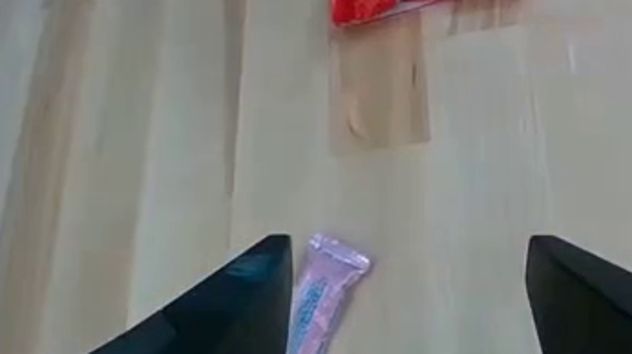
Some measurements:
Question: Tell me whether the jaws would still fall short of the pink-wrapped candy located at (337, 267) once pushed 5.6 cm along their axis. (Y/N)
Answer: Y

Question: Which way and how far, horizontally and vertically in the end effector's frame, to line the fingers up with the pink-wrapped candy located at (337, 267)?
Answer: 2 cm to the left; 6 cm down

